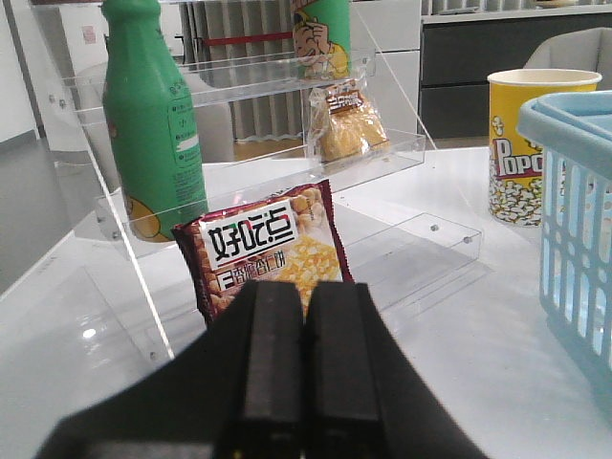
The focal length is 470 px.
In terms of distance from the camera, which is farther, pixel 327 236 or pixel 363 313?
pixel 327 236

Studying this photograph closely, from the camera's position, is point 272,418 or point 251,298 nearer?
point 272,418

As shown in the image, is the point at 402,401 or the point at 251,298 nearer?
the point at 402,401

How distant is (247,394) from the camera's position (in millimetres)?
75

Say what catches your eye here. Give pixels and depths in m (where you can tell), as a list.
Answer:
- popcorn cup (526,143)
- green bottle (154,125): 0.347 m
- bread (349,125): 0.487 m
- maroon-edged cracker bag (263,249): 0.371 m

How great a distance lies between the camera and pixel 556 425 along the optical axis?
31.4 centimetres

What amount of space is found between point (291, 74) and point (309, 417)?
466 mm

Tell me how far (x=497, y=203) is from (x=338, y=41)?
0.288 meters

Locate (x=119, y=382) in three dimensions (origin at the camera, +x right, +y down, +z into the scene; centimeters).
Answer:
(-15.1, 14.0, 37.9)

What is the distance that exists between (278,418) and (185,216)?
0.317 m

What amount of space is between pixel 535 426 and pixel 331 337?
29.4 cm

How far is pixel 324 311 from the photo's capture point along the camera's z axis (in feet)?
0.324

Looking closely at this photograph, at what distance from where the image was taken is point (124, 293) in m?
0.508

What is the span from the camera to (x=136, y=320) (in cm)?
45.8

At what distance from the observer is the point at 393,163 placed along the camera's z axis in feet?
1.685

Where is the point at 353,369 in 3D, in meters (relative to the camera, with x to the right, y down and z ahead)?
(0.008, 0.028, 0.081)

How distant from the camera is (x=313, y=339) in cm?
9.1

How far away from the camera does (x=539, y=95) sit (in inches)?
20.18
